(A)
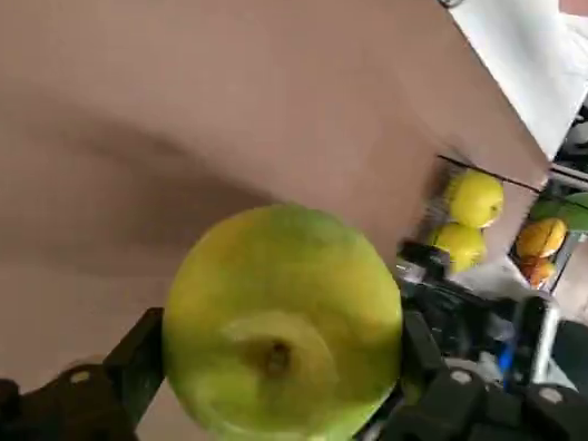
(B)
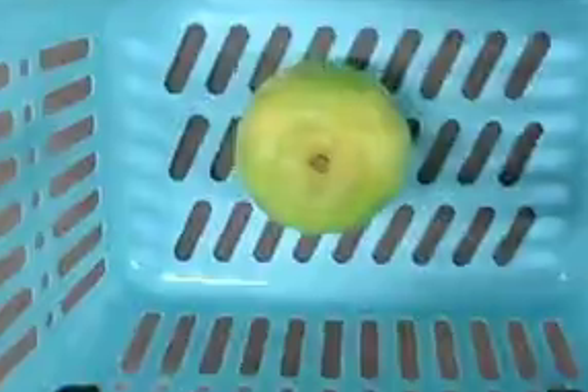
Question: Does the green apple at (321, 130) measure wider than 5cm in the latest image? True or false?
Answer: True

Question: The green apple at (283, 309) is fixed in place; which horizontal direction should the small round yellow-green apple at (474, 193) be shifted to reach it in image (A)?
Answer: left

